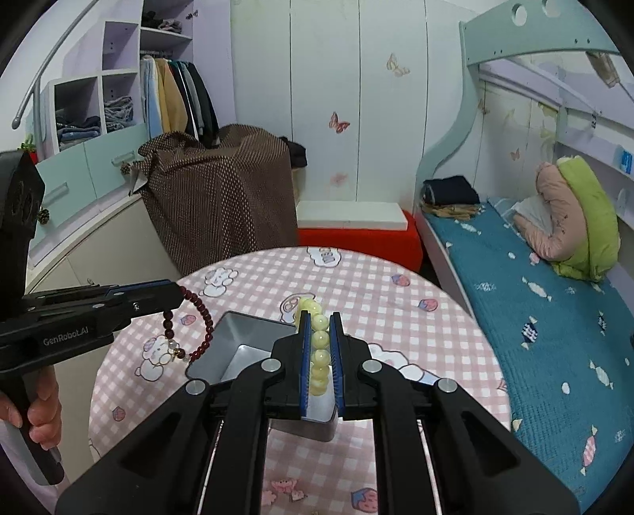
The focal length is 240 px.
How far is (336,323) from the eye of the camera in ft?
0.359

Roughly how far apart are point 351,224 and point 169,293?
1200mm

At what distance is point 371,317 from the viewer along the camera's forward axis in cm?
32.7

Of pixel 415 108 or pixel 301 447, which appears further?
pixel 415 108

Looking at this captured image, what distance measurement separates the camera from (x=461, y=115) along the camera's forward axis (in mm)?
1073

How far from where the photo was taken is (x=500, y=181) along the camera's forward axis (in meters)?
1.245

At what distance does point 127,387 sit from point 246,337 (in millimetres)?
194

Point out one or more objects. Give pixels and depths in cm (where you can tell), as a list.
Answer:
- tin (253, 349): 28.6 cm
- yellow bracelet (319, 356)

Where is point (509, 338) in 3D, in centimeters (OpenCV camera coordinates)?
(58.9, 24.7, 54.4)

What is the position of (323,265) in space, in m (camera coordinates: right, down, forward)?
(0.012, 0.013, 0.432)

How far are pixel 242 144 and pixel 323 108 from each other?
0.671m

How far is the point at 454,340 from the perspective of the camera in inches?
10.92

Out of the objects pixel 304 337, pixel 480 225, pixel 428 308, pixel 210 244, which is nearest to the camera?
pixel 304 337

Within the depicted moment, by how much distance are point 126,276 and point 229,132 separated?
2.963 feet

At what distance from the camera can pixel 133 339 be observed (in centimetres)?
28.9

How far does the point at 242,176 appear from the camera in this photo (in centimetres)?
76.4

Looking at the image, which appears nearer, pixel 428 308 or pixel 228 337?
pixel 228 337

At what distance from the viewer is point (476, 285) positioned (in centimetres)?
75.5
